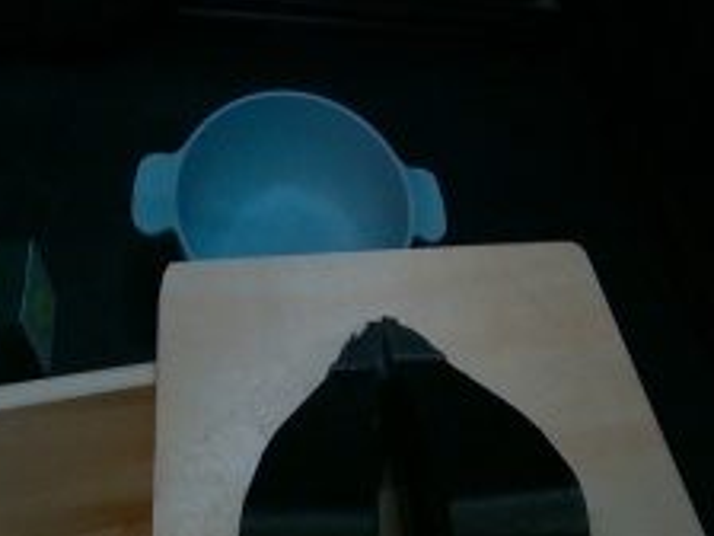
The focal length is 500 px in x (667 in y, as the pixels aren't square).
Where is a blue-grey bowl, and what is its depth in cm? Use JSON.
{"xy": [278, 189], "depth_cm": 31.2}
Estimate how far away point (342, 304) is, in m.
0.16
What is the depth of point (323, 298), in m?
0.16
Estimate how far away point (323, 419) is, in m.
0.10
